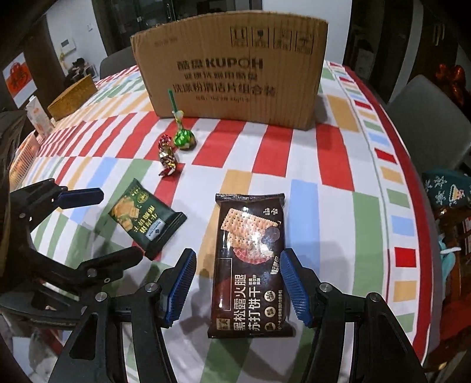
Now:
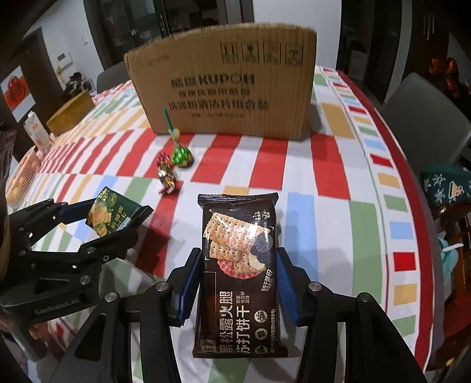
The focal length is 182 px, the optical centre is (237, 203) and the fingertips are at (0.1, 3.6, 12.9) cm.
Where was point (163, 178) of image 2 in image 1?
[164, 159]
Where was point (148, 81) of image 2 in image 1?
[153, 62]
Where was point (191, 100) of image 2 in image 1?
[197, 83]
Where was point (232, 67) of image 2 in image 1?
[240, 51]
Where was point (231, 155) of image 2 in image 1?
[235, 140]
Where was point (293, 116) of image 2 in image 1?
[300, 104]
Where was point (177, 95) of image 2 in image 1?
[182, 78]
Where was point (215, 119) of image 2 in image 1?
[220, 103]
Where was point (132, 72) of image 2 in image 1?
[138, 53]
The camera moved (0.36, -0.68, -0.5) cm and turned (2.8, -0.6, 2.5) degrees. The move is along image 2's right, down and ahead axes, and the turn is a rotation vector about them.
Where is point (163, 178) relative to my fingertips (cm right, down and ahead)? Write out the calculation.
Same point in image 1: (164, 159)
Lens distortion: small
Corrected for the turn = (164, 159) rotated by (-2.8, 0.6, -2.5) degrees = (165, 172)
Disparity in y = 172 - 178 = -6 px, too small to triangulate
Depth ≈ 19.1 cm
Right of the camera ≈ -8.3 cm
Down from the camera ≈ -2.8 cm
From the fingertips = (right, down, depth) - fingertips = (-8.3, -2.8, 19.1) - (0.1, 3.6, 12.9) = (-8.4, -6.4, 6.2) cm
If I closed now, would that point be between the fingertips? no
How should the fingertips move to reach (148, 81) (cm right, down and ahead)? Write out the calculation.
Same point in image 1: (153, 62)
Lens distortion: too large to triangulate
Depth ≈ 17.4 cm
Right of the camera ≈ -11.6 cm
Down from the camera ≈ -15.7 cm
From the fingertips = (right, down, depth) - fingertips = (-11.6, -15.7, 17.4) - (0.1, 3.6, 12.9) = (-11.7, -19.3, 4.5) cm
If I closed now, would that point be between the fingertips? no
